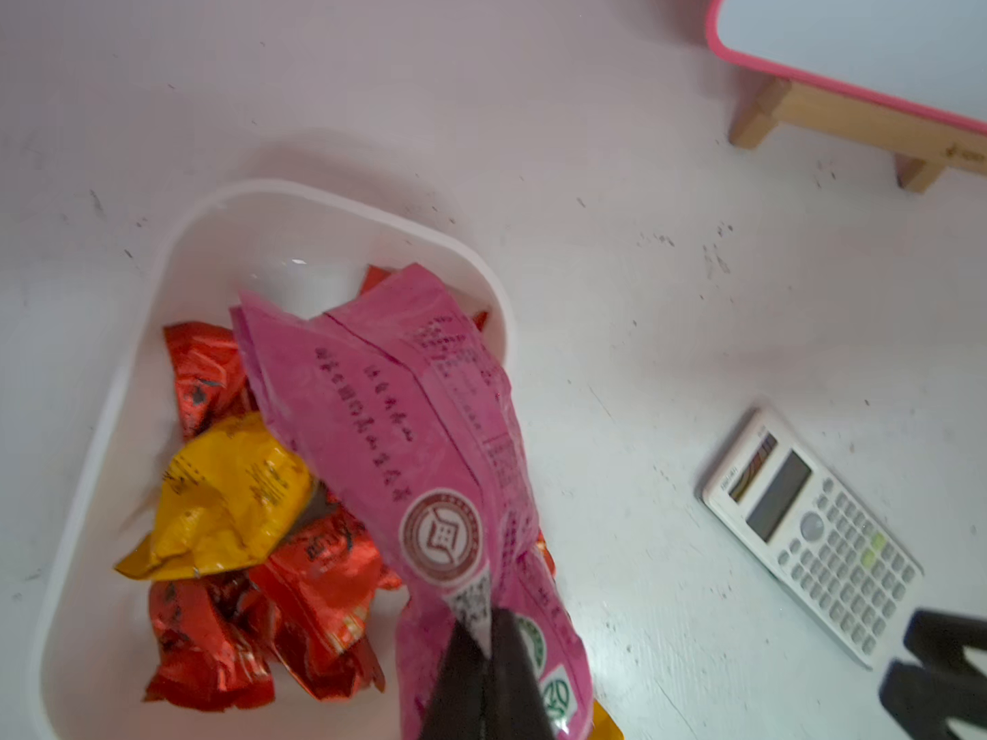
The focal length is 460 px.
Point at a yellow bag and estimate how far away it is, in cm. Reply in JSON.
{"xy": [227, 505], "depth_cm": 20.7}
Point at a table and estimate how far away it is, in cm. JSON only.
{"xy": [638, 292], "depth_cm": 30.8}
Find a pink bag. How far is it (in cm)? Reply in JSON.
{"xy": [413, 435], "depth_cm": 8.4}
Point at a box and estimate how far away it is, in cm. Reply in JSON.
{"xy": [107, 435], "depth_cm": 18.2}
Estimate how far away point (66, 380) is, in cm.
24.0
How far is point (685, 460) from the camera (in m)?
0.307
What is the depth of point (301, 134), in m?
0.272
